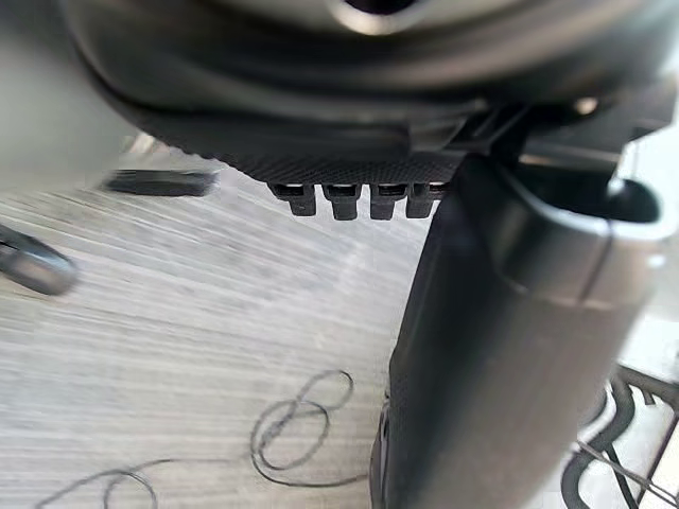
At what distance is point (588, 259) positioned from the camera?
0.044m

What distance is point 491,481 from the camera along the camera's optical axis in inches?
2.43

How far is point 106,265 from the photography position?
0.544m

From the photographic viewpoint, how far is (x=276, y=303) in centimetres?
72.8

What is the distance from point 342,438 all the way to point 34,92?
1.003m

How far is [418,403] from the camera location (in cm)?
6.5

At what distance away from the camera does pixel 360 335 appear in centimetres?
88.4

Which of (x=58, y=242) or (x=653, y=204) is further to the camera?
(x=58, y=242)

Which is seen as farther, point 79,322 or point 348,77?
point 79,322

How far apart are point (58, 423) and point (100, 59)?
0.764 metres

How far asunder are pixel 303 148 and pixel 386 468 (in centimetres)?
7.8

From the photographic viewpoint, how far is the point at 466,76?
0.043m

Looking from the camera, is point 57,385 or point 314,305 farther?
point 314,305

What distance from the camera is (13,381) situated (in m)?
0.508

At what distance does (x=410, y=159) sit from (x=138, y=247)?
640mm

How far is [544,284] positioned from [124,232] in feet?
2.178

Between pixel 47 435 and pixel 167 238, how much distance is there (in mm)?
411

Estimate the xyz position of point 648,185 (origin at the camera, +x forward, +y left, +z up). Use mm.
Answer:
(47, -44, 13)

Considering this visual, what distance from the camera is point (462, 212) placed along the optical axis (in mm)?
55

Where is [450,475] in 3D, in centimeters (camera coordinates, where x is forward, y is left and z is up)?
(6.4, -1.9, -4.1)

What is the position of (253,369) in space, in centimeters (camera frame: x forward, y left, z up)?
(73.5, 23.8, -23.1)

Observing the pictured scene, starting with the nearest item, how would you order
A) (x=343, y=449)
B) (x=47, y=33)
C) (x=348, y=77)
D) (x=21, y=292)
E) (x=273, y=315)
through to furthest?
(x=348, y=77), (x=47, y=33), (x=21, y=292), (x=273, y=315), (x=343, y=449)

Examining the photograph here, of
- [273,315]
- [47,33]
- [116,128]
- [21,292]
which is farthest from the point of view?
[273,315]
